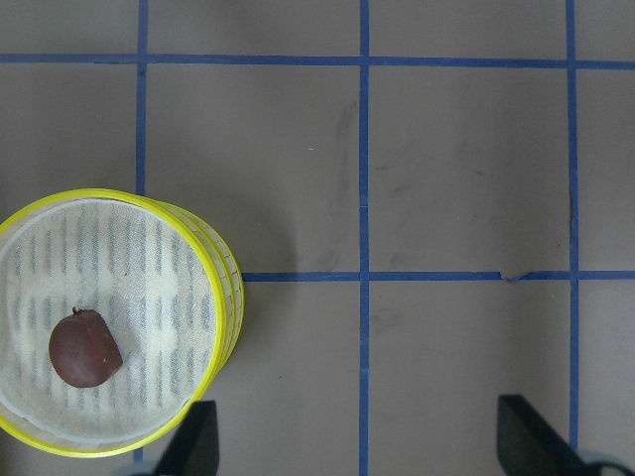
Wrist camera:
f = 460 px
- camera range gap the surface at (323,361) over the surface at (155,214) (centimeters): 13
- est. distance the surface at (155,214) to the surface at (270,78) (centimeters): 22
- est. distance the surface at (323,361) to the surface at (408,450) (centimeters): 14
- camera depth of the surface at (270,78) (centimeters): 50
